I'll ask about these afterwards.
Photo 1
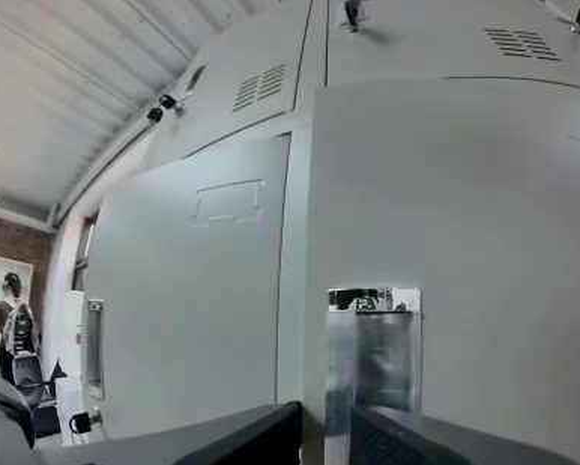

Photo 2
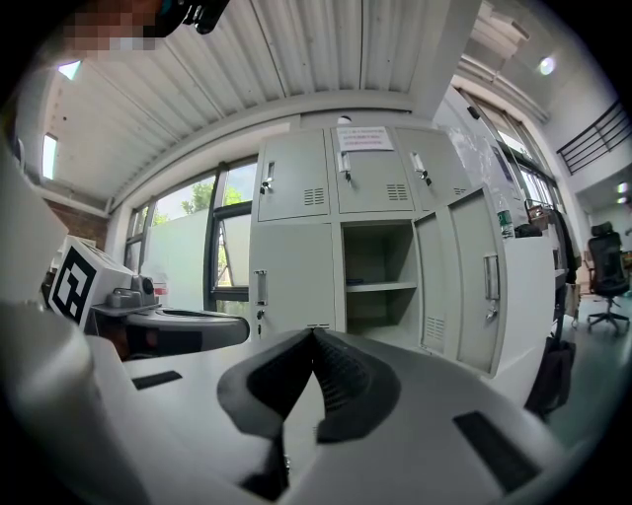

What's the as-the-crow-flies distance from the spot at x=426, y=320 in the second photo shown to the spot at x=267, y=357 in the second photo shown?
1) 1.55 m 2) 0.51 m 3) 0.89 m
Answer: 2)
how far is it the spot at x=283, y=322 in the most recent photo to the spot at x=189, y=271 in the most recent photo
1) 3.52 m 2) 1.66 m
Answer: 2)
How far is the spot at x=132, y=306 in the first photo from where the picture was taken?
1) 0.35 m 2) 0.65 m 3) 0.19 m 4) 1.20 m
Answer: 3)
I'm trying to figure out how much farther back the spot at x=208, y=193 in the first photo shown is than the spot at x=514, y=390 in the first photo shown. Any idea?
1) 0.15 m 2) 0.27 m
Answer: 1)
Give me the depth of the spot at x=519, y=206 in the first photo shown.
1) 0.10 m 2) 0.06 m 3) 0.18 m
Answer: 1)
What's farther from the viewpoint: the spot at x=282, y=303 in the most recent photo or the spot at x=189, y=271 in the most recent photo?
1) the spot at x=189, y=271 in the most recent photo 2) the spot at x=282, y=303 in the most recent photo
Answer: 1)
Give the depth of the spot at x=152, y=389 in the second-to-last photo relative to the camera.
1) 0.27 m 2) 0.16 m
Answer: 2)
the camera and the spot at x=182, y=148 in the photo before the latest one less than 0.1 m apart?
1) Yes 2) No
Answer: 2)
